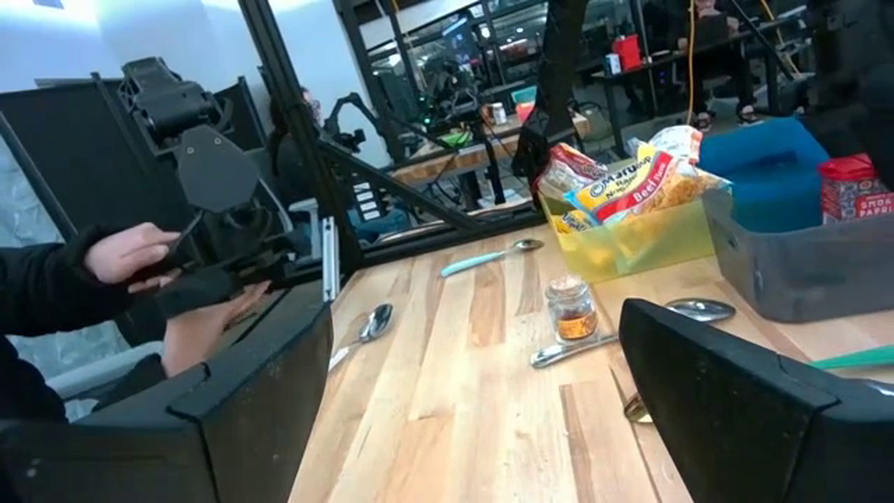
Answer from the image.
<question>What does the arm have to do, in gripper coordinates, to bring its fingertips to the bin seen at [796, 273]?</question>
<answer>25.2 cm right; 7.9 cm down; 21.3 cm forward</answer>
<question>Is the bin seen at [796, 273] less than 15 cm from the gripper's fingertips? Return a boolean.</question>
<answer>false</answer>
